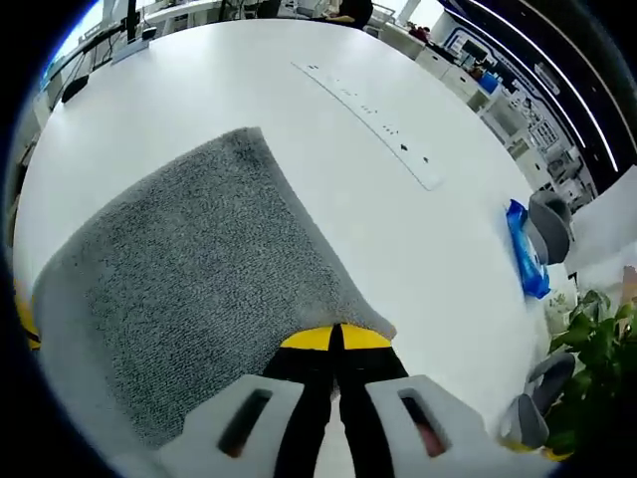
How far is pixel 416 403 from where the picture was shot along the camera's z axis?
0.144 ft

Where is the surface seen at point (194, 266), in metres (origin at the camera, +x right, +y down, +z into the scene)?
(-0.075, 0.019, 0.098)

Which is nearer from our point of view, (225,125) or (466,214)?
(225,125)

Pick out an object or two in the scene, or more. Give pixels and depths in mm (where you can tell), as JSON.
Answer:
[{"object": "green plant", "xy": [597, 349]}, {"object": "marked strip", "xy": [368, 110], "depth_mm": 249}, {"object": "towel", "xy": [189, 269], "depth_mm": 97}, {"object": "blue packet", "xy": [526, 250]}]

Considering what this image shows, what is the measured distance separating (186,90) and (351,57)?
0.363 meters

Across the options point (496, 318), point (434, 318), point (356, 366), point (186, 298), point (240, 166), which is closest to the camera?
point (356, 366)

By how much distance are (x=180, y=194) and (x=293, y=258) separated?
0.085 meters

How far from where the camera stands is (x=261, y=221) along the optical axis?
0.119 m

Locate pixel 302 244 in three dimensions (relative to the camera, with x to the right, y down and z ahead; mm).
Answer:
(-16, 7, 121)

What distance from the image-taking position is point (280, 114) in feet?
0.630

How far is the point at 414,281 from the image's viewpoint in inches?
6.33

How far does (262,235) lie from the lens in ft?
0.381

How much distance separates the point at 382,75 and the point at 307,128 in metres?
0.305

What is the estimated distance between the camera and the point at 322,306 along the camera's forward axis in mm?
111

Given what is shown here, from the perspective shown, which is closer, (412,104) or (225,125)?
(225,125)

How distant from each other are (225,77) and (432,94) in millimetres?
479

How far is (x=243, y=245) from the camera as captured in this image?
0.363ft

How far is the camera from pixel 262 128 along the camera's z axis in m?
0.176
